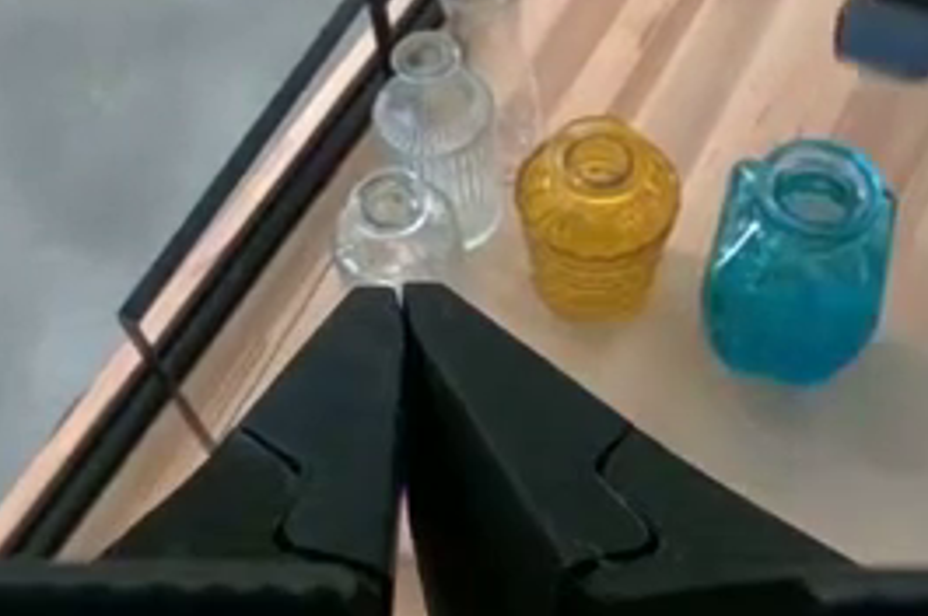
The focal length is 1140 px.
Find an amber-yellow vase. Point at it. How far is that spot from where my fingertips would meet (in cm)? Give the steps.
Where the fingertips would meet: at (410, 340), depth ≈ 11.0 cm
Amber-yellow vase: at (597, 183), depth ≈ 48.8 cm
Forward = object depth - fingertip depth = 48.8 - 11.0 = 37.8 cm
Right of the fingertips ≈ 11.6 cm
Down from the fingertips ≈ -0.1 cm
Straight-line distance = sqrt(forward^2 + right^2 + down^2) = sqrt(37.8^2 + 11.6^2 + (-0.1)^2) = 39.5 cm
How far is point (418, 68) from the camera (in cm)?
51.6
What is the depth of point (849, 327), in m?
0.454
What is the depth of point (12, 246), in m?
1.776
